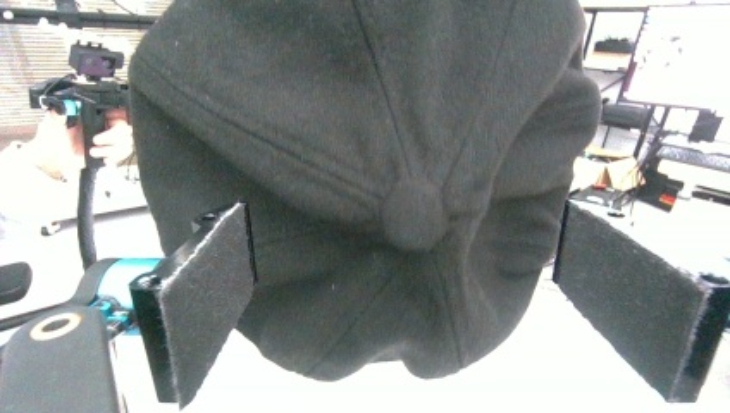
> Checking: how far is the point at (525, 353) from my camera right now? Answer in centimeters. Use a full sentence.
The point at (525, 353) sits 47.5 centimeters from the camera.
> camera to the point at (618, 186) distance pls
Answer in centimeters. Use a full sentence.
The z-distance from the camera to the point at (618, 186) is 247.3 centimeters.
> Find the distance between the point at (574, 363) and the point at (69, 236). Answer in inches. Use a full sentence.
The distance of the point at (574, 363) from the point at (69, 236) is about 90.7 inches.
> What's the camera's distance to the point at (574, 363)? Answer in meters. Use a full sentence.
From the lens, the point at (574, 363) is about 0.462 meters away.
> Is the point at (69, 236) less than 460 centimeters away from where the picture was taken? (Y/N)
Y.
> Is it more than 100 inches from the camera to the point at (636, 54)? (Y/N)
N.
